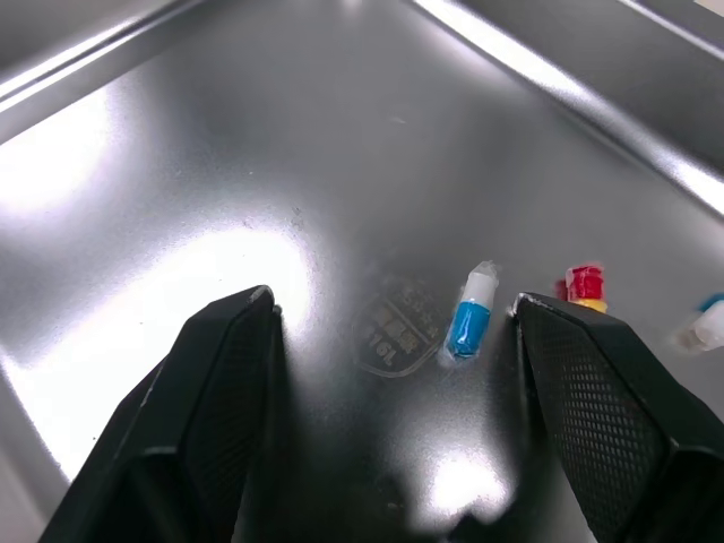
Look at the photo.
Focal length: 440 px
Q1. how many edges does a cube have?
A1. 12 edges

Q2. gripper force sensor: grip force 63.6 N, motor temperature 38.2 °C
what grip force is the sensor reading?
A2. 63.6 N

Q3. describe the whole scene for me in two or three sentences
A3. the view looks down on a shiny grey metal surface with raised edges and bright light reflections. two black gripper fingers come in from the bottom, and a few small two-coloured pieces that look wrapped in clear plastic lie in the middle and to the right. there's also a faint round mark with some lettering on the metal.

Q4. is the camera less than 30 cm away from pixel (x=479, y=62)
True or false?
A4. true

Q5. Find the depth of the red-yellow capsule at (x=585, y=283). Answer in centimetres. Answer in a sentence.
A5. The distance from the camera to the red-yellow capsule at (x=585, y=283) comes out to 10.3 cm.

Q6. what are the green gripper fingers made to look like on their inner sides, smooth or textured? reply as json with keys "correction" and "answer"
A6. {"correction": "the gripper fingers are black, not green", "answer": "textured"}

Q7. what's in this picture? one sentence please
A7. a black two-fingered gripper is reaching over a shiny metal surface with a few small colourful capsule-like objects on it.

